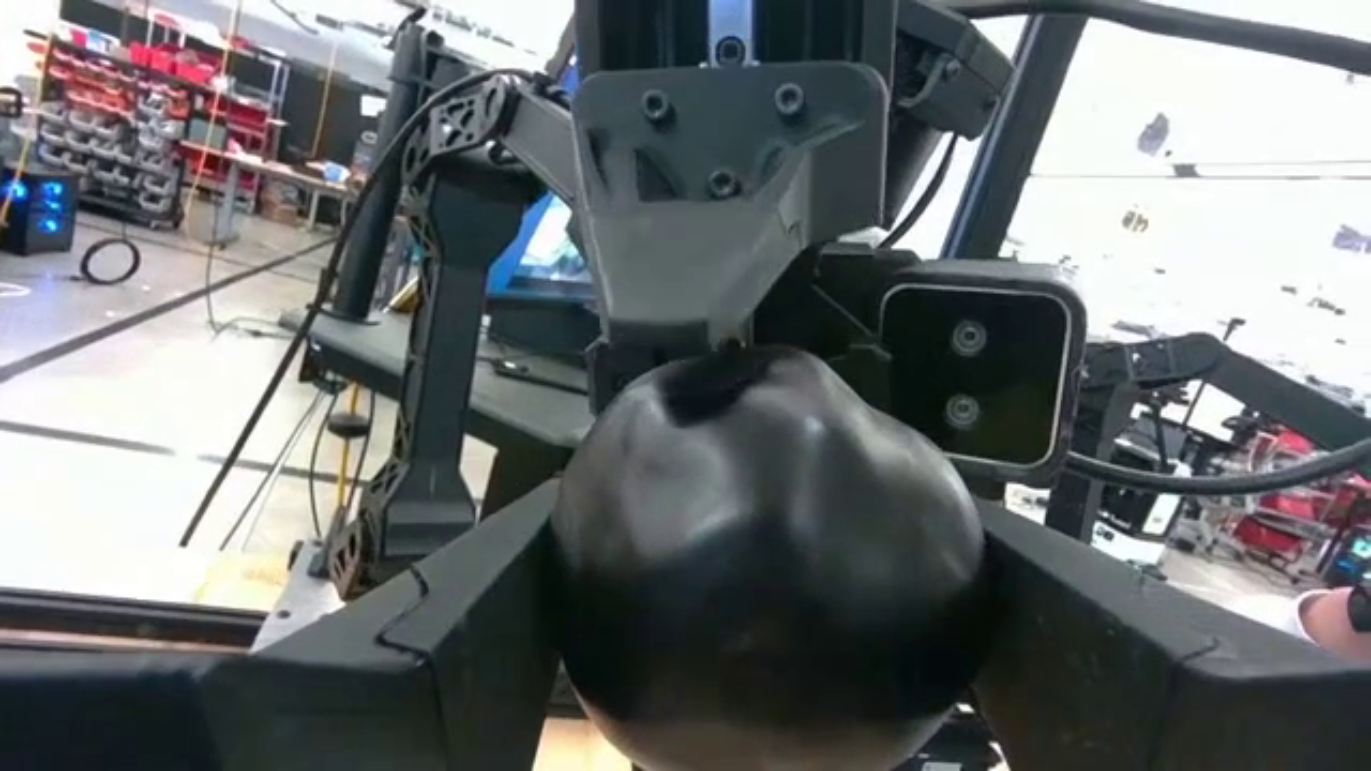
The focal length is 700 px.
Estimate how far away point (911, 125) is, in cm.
21.1
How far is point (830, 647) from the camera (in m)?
0.074
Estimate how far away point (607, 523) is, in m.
0.080
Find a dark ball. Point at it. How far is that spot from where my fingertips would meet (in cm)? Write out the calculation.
Where the fingertips would meet: pixel (756, 513), depth ~ 11.0 cm
Dark ball: pixel (770, 555), depth ~ 7.3 cm
Forward = object depth - fingertip depth = 7.3 - 11.0 = -3.7 cm
Right of the fingertips ~ -0.2 cm
Down from the fingertips ~ -0.2 cm
Total distance = sqrt(forward**2 + right**2 + down**2) = sqrt((-3.7)**2 + (-0.2)**2 + (-0.2)**2) = 3.7 cm
